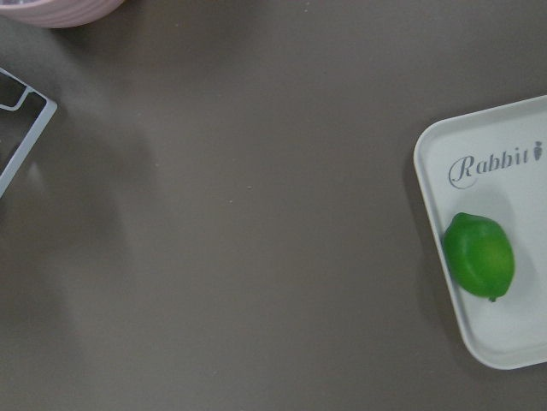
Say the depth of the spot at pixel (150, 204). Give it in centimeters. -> Approx. 37.9 cm.
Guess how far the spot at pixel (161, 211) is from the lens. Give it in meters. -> Approx. 0.378 m.
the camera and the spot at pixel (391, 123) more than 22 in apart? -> No.
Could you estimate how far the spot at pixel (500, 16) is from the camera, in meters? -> Approx. 0.370 m.
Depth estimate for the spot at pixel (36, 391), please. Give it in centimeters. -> Approx. 37.5 cm.
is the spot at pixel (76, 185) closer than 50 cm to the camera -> Yes.
